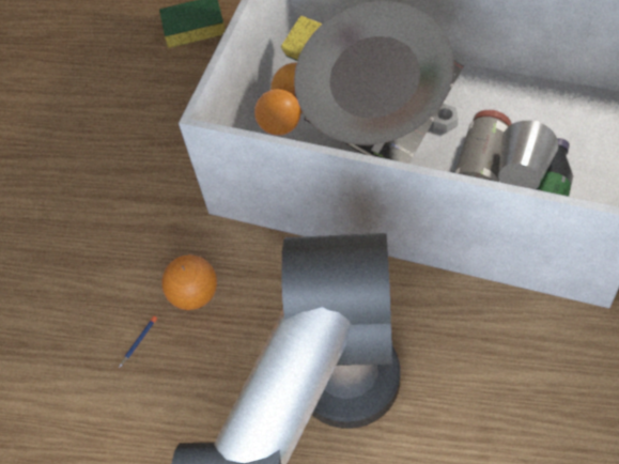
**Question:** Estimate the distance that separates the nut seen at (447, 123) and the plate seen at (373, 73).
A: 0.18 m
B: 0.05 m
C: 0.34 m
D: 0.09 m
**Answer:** A: 0.18 m

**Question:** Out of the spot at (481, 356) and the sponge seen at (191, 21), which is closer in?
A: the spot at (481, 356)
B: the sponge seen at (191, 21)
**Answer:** A: the spot at (481, 356)

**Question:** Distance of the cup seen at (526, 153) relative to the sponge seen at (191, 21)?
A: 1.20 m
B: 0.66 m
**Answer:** B: 0.66 m

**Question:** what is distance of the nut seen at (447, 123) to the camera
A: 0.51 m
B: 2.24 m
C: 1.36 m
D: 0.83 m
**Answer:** C: 1.36 m

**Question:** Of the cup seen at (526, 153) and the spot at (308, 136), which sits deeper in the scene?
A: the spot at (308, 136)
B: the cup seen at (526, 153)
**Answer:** A: the spot at (308, 136)

